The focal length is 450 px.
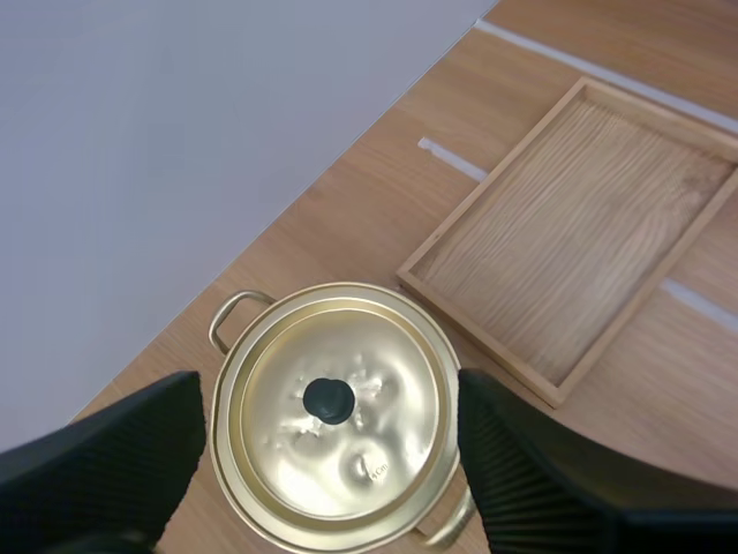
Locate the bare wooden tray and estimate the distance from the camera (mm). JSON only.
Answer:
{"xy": [578, 232], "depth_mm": 372}

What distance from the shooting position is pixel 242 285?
434 mm

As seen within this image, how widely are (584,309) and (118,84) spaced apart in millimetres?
357

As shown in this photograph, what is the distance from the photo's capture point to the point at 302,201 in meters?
0.459

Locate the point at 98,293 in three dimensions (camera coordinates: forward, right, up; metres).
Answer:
(0.353, -0.218, -0.018)

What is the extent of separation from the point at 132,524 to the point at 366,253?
1.127 feet

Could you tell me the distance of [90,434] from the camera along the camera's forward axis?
0.073 metres

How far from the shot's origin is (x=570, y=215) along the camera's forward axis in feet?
1.246

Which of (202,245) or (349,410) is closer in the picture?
(349,410)

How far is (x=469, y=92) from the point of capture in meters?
0.469

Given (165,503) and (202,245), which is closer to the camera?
(165,503)

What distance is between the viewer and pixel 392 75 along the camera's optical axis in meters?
0.457

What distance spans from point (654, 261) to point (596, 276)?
45 mm

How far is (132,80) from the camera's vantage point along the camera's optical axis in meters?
0.278

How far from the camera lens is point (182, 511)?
1.177 feet

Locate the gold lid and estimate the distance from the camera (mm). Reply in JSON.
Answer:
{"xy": [385, 398], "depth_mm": 285}

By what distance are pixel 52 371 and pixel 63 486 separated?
0.372 metres

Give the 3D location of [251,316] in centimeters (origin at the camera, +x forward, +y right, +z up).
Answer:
(41.8, -11.4, -4.3)

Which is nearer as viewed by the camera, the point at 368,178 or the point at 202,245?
the point at 202,245
